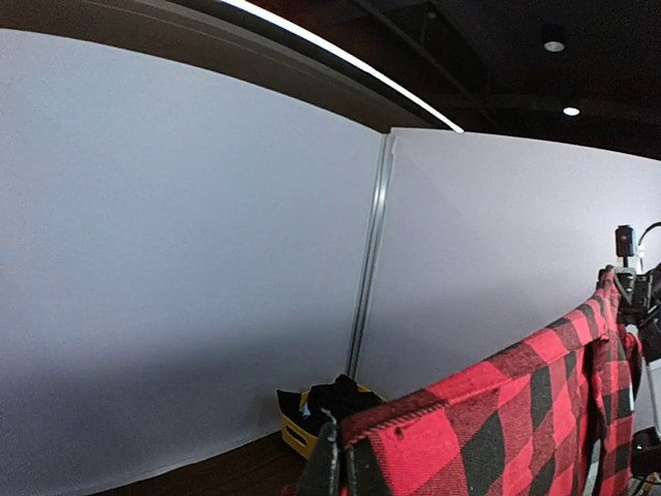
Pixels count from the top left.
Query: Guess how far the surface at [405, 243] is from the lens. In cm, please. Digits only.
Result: 106.8
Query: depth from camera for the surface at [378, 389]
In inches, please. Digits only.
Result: 44.8
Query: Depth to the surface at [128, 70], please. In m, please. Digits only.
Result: 0.500
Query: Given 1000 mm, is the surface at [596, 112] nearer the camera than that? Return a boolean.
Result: false
